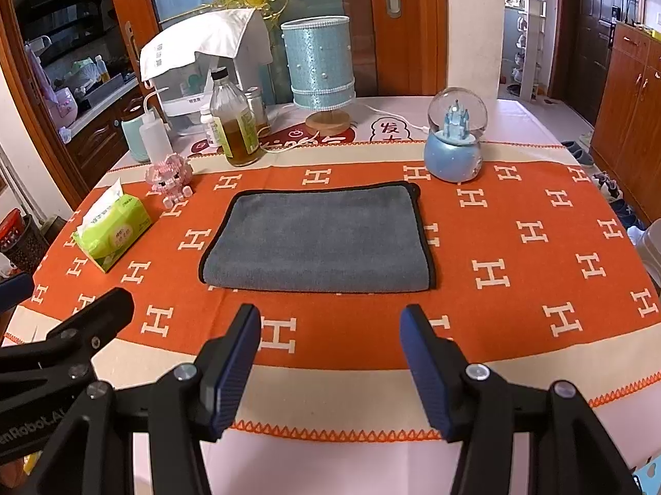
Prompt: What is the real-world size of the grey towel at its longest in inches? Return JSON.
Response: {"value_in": 11.5}

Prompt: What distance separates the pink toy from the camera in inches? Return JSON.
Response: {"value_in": 20.3}

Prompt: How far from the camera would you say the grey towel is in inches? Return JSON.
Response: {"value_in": 16.4}

